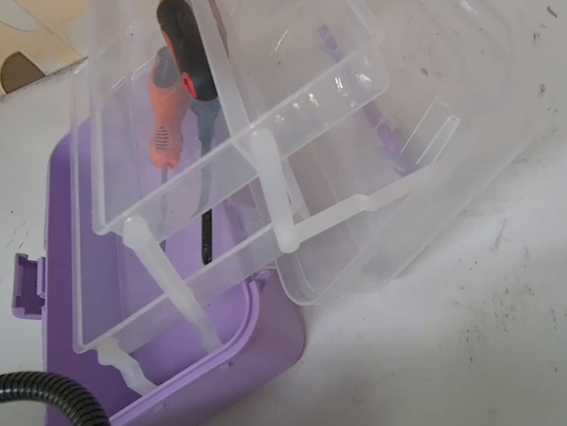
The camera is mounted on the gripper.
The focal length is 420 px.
| depth difference (pixel [187, 53] farther than pixel [77, 416]) | 6.0 cm |
| depth difference (pixel [218, 422] farther than pixel [306, 108]) | 13.3 cm |
| depth difference (pixel [23, 277] farther than pixel [425, 277]) | 9.3 cm |
| camera range to pixel [334, 355] | 26.3 cm |
| line length pixel [218, 422] to pixel [425, 277] | 16.8 cm |
| range pixel [23, 277] to pixel [306, 108] | 28.7 cm |
